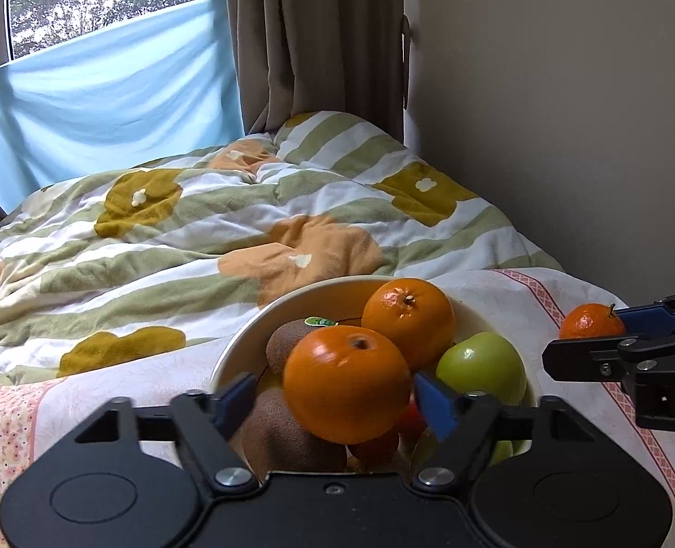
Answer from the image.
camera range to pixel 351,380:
11.9 cm
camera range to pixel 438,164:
112.8 cm
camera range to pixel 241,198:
67.3 cm
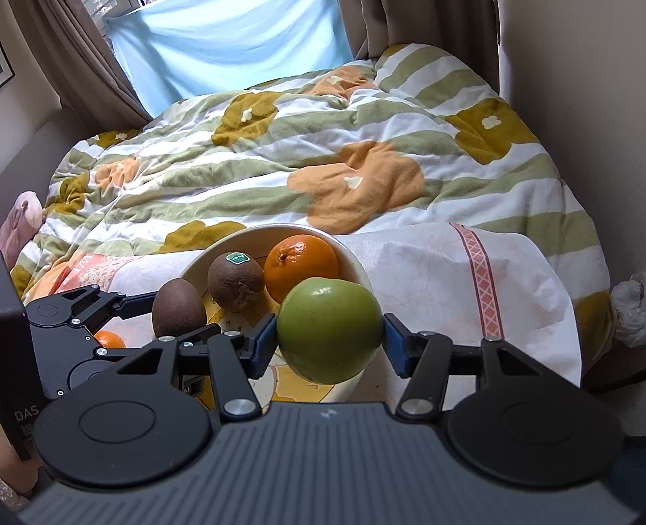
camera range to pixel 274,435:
4.8 cm
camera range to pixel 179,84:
123.5 cm
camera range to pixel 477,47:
87.2 cm
